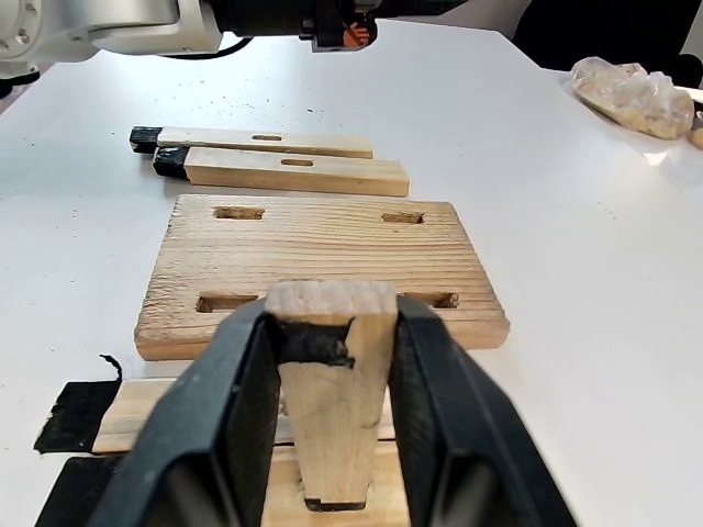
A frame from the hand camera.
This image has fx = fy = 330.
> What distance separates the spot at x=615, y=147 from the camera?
Around 45.5 centimetres
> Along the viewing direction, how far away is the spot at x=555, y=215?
Around 34.5 centimetres
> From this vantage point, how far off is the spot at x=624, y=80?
Around 52.7 centimetres
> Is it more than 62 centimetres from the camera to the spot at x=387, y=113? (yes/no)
No
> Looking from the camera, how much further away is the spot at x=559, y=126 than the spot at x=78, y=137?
Around 13.6 centimetres
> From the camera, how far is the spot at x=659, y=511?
Around 18.6 centimetres
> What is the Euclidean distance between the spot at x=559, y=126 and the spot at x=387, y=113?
Around 25.1 centimetres
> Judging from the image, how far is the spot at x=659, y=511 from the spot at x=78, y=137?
Around 55.2 centimetres
